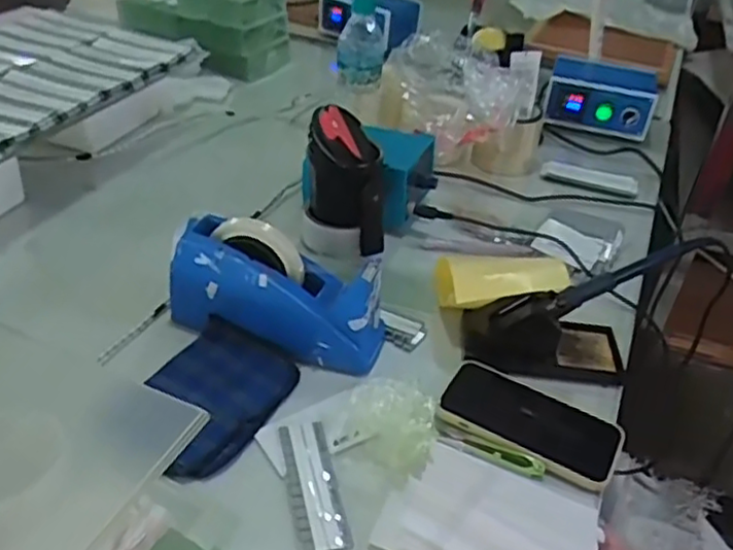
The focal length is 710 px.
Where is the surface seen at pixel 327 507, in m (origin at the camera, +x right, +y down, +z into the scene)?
(-0.031, 0.185, 0.568)

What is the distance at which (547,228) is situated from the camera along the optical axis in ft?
3.02

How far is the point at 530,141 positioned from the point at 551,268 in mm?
342

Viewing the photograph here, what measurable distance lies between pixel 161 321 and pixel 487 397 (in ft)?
1.10

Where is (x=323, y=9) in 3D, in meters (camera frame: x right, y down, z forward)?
(-0.081, -0.500, 1.346)

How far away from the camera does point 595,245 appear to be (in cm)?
92.5

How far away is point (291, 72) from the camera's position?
4.313 ft

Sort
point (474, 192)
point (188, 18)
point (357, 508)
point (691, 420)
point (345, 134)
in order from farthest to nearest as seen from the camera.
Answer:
point (691, 420) > point (188, 18) > point (474, 192) > point (345, 134) > point (357, 508)

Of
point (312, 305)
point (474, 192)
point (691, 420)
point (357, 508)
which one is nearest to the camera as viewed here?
point (357, 508)

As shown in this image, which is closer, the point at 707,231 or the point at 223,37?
the point at 223,37

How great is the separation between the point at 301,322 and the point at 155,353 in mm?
159

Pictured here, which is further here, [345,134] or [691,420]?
[691,420]

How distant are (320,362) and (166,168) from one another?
39.5 centimetres

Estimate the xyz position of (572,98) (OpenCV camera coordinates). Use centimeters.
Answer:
(30.6, -26.2, 105.7)

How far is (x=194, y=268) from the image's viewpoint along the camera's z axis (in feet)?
2.27

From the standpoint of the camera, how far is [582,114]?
1098mm

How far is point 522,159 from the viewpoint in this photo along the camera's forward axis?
3.412 feet

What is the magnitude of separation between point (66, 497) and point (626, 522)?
0.88 meters

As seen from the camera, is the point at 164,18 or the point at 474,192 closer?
the point at 474,192

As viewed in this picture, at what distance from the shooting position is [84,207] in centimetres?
95.7

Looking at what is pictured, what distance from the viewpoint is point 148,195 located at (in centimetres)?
95.9

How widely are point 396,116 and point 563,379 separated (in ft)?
1.57

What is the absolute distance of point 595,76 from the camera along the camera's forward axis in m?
1.22
